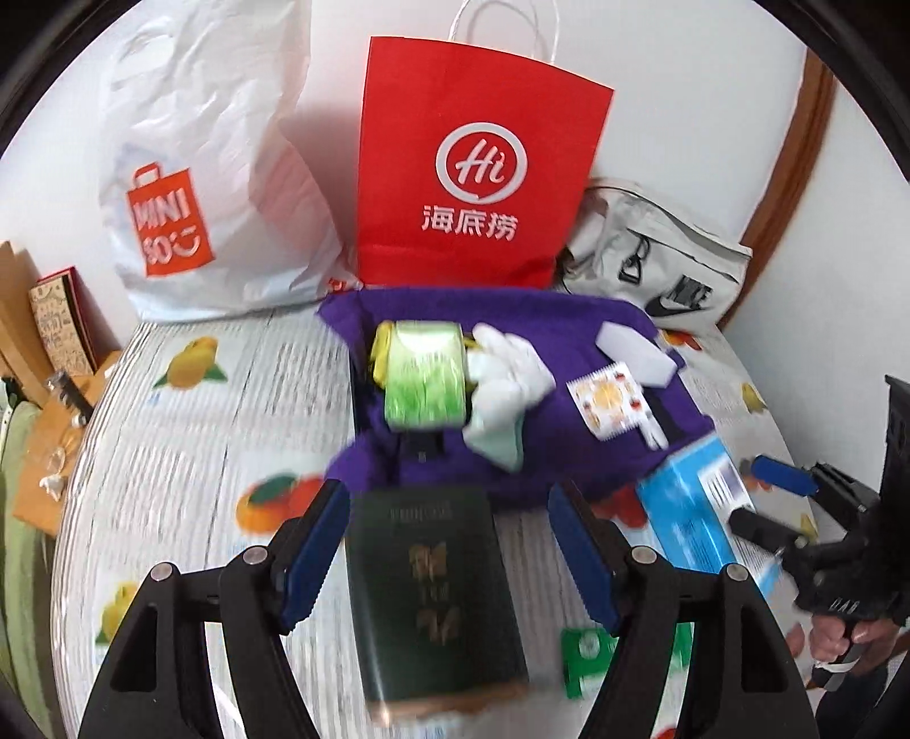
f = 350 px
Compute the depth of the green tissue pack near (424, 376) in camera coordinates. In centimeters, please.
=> Approximately 23.7 cm.
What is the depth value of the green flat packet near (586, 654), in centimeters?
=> I'd estimate 17.7 cm.
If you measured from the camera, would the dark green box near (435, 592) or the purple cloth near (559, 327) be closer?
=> I'd say the dark green box.
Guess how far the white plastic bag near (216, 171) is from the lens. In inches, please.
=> 6.7 in or so.
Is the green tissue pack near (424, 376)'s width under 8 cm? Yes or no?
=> yes
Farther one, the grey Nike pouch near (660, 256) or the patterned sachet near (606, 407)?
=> I think the grey Nike pouch.
